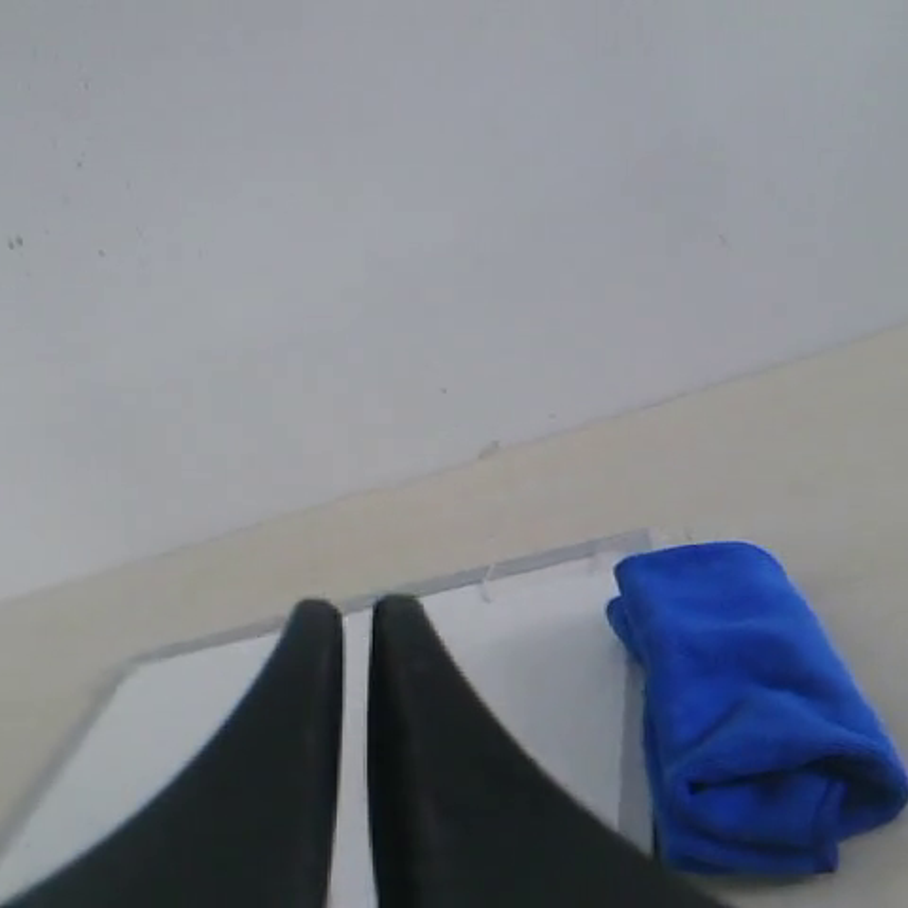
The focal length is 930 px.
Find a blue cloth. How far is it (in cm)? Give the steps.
Pixel: (772, 765)
Edge pixels: (643, 733), (853, 687)
Size in pixels = √((853 - 643)² + (733 - 687)²) = 215 px
Physical size ≈ 8.2 cm
Distance from the camera = focal length · physical size / size in pixels = 930 · 8.2 / 215 = 35.5 cm
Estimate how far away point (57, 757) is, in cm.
65.1
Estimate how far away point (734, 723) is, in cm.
35.7
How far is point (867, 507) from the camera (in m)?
0.483
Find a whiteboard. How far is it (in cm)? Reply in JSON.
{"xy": [528, 634], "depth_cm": 52.0}
